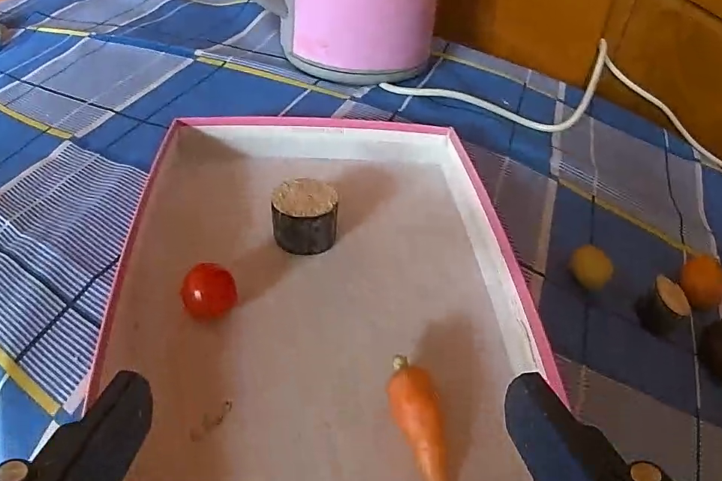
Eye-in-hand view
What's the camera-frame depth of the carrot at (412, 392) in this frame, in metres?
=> About 0.172 metres
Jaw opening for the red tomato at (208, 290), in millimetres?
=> About 25 millimetres
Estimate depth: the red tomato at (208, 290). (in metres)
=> About 0.198 metres
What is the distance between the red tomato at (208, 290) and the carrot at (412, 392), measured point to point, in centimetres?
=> About 9.7 centimetres
